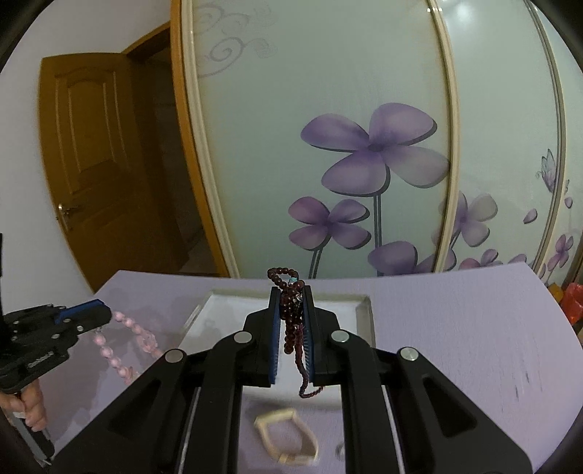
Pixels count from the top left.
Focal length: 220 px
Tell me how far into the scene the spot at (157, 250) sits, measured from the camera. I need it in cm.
163.6 cm
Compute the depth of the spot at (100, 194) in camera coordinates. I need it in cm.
103.1 cm
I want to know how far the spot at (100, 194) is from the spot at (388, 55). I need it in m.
1.630 m
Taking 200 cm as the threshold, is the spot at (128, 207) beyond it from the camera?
No
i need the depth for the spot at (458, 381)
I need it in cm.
18.8 cm
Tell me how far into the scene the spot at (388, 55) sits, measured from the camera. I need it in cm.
44.6 cm
